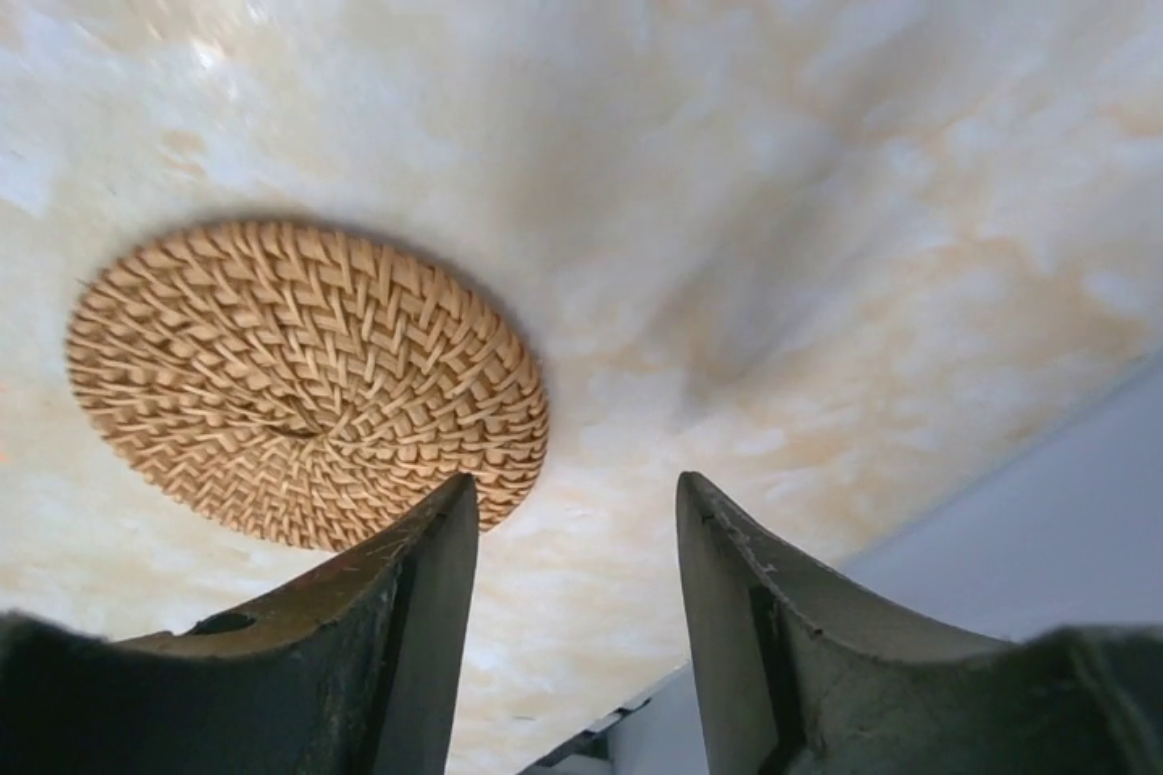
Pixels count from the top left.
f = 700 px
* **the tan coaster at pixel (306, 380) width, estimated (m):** 0.100
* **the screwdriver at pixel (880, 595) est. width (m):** not in frame
